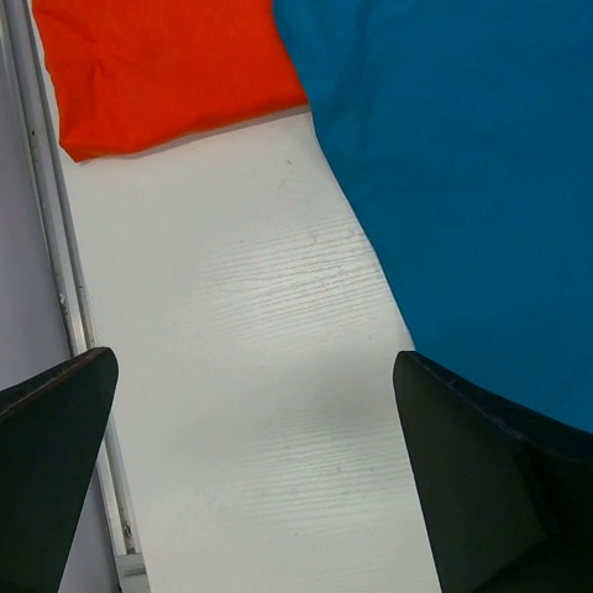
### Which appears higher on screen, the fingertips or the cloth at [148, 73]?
The cloth at [148, 73]

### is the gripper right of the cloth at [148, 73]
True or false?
True

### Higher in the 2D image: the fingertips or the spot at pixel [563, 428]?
The fingertips

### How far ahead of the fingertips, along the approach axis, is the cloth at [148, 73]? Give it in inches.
12.0 in

